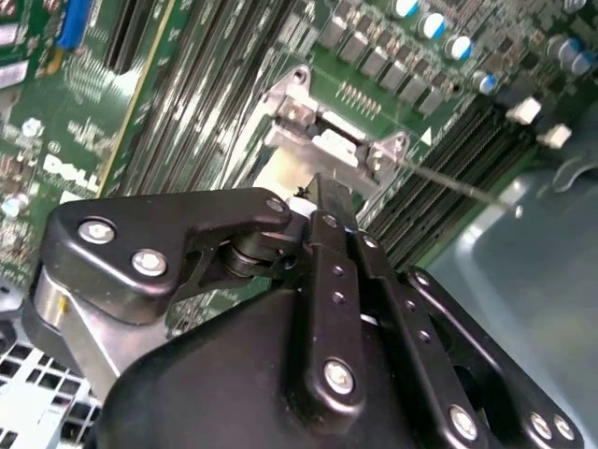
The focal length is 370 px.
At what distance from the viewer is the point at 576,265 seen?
0.478ft

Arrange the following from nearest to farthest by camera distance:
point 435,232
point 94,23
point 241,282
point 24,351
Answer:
1. point 241,282
2. point 94,23
3. point 435,232
4. point 24,351

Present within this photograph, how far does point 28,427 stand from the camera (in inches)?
8.83

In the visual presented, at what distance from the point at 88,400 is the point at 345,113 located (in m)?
0.253

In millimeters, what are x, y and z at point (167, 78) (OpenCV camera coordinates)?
(-54, -60, 154)

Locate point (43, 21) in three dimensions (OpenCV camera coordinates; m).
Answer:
(-0.086, -0.068, 0.125)

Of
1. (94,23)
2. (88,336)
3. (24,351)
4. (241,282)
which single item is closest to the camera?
(88,336)

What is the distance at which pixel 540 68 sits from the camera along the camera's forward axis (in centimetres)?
15.8

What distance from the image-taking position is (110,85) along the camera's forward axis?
15.9 cm

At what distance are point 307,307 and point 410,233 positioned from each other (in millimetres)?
138

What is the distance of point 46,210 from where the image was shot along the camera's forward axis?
0.192 metres

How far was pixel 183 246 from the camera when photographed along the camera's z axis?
0.259 feet

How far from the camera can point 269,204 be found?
0.381ft

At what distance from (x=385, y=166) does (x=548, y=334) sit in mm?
96

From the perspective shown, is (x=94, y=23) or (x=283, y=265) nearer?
(x=283, y=265)

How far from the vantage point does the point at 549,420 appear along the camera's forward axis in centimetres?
8.3

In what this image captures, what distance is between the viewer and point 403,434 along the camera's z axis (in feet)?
0.217

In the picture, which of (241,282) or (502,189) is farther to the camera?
(502,189)

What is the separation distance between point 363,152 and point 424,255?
0.244 ft

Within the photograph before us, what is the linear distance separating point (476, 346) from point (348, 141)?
0.102 meters

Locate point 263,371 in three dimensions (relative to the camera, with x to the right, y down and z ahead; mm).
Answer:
(-6, 26, 64)

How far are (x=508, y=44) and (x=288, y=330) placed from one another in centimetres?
15.2
